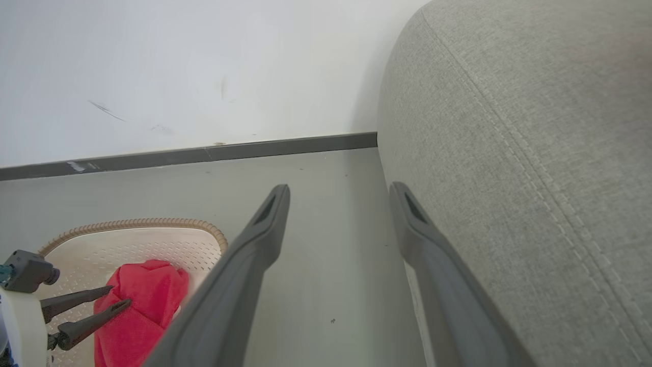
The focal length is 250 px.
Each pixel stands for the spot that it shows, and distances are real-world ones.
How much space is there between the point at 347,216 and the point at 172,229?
0.995ft

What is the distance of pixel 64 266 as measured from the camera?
0.348 metres

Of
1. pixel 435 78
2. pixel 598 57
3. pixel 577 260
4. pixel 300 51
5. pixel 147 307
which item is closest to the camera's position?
pixel 577 260

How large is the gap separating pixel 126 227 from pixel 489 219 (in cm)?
42.3

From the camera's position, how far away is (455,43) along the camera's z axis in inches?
8.51

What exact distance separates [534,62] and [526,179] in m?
0.088

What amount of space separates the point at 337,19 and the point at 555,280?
0.405 m

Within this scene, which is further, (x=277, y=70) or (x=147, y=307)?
(x=277, y=70)

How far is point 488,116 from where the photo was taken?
165 mm

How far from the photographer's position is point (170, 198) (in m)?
0.562

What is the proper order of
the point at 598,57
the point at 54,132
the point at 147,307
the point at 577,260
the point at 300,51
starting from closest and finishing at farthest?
the point at 577,260 → the point at 598,57 → the point at 147,307 → the point at 300,51 → the point at 54,132

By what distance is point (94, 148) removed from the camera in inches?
22.54

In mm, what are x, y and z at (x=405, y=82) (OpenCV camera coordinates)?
(88, -111, 277)

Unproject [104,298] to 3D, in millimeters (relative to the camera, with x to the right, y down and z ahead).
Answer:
(-296, 156, 322)

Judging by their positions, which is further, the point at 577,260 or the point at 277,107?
the point at 277,107

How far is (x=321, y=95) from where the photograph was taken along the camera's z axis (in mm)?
489

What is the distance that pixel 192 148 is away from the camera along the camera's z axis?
590mm

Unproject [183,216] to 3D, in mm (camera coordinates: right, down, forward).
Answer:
(-303, 73, 529)

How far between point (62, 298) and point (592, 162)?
1.590 ft

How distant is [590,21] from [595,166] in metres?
0.135

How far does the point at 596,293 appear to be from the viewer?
98 millimetres

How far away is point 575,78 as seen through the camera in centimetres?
14.2

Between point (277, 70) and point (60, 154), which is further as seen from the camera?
point (60, 154)
